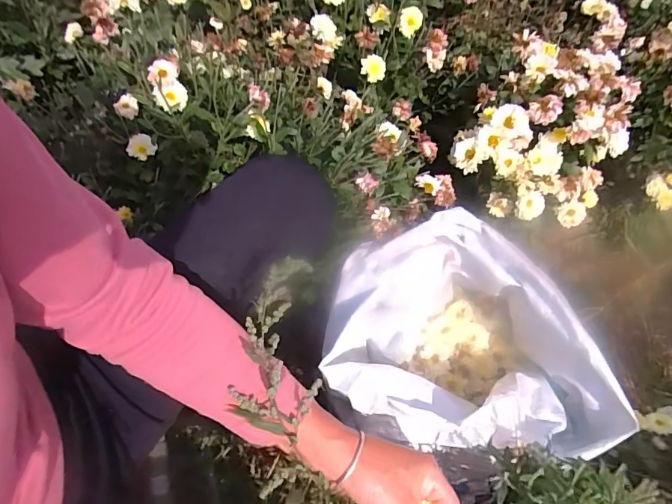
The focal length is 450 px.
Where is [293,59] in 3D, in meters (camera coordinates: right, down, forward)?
(-0.057, -0.258, 0.604)

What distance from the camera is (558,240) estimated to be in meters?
1.086

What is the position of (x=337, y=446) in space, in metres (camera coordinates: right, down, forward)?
(0.001, 0.170, 0.397)

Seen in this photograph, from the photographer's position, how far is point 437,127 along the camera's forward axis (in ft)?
2.815

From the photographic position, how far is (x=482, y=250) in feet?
1.851

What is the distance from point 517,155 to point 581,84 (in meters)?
0.131

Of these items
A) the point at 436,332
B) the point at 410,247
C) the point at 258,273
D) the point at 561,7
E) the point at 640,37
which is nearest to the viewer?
the point at 258,273

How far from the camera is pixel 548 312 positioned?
0.540 meters

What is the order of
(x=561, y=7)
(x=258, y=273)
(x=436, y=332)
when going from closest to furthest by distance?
1. (x=258, y=273)
2. (x=436, y=332)
3. (x=561, y=7)

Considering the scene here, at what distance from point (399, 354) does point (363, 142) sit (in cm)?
27.2

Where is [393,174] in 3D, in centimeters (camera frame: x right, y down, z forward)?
(7.4, -10.0, 58.3)

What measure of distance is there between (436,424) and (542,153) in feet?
1.409

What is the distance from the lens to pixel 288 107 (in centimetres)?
65.3

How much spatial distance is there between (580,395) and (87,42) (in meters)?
0.879

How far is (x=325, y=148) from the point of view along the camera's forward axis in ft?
2.010

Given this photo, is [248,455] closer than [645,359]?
Yes

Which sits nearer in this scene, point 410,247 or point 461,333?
point 410,247

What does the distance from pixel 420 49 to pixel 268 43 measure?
0.227m

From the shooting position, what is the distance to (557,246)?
3.588 ft

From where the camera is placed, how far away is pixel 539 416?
1.777 ft

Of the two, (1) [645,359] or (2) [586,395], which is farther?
(1) [645,359]

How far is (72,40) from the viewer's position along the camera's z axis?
2.366ft

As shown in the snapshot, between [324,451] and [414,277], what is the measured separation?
10.88 inches
